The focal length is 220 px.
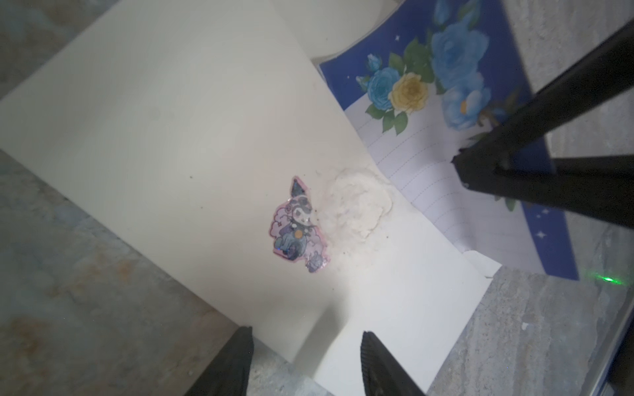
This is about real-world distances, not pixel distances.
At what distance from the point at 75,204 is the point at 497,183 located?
0.526ft

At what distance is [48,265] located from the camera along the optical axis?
0.08 metres

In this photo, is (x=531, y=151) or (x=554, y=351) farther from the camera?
(x=554, y=351)

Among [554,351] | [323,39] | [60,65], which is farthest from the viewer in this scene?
[554,351]

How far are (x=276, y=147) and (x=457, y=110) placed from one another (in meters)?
0.08

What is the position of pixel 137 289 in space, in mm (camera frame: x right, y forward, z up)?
(-65, 85, -28)

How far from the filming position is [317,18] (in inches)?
3.92

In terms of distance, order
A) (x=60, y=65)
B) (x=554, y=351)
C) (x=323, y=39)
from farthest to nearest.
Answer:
(x=554, y=351) > (x=323, y=39) > (x=60, y=65)

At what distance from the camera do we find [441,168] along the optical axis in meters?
0.11

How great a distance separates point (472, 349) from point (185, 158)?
0.633 feet

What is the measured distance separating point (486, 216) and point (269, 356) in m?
0.12

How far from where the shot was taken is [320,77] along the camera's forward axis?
0.331 feet

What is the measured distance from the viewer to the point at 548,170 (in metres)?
0.08

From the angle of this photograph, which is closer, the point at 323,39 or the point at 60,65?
the point at 60,65

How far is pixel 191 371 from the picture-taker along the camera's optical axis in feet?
0.30

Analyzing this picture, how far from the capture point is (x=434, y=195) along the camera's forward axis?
0.12 metres

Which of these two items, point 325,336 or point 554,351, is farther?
point 554,351

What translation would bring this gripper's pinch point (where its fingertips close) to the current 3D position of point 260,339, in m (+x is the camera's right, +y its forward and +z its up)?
(-0.020, 0.005, -0.003)

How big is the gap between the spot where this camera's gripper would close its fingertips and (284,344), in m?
0.01

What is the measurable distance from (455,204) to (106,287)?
0.517 ft

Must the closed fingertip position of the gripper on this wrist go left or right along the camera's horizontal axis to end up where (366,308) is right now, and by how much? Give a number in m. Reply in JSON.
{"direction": "right", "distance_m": 0.032}

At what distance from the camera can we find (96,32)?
0.08 meters

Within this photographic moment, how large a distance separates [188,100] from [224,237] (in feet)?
0.17

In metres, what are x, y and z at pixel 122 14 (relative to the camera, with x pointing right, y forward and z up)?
(-0.065, 0.079, 0.066)

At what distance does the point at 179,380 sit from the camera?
0.09 meters

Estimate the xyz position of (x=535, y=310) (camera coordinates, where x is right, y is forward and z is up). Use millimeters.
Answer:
(166, 160, -67)

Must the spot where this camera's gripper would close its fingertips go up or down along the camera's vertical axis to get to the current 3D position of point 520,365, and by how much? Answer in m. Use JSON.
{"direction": "down", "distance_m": 0.052}
